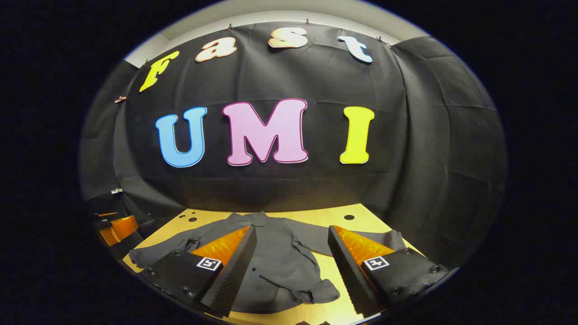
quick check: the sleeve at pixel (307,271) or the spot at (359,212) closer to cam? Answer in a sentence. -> Depth-wise, of the sleeve at pixel (307,271) and the spot at (359,212), the nearer is the sleeve at pixel (307,271).
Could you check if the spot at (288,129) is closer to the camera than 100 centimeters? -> Yes.
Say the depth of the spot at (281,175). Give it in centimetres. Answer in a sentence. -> Measured from the camera, the spot at (281,175) is 70.3 centimeters away.
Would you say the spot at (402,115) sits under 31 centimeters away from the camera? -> No.
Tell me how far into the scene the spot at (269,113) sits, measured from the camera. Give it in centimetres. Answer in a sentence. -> Measured from the camera, the spot at (269,113) is 60.1 centimeters away.
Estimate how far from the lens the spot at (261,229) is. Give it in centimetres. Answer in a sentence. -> Judging by eye, the spot at (261,229) is 59.4 centimeters from the camera.
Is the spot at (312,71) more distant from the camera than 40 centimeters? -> Yes.
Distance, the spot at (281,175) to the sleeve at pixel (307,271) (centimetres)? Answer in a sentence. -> The vector from the spot at (281,175) to the sleeve at pixel (307,271) has a length of 49.4 centimeters.
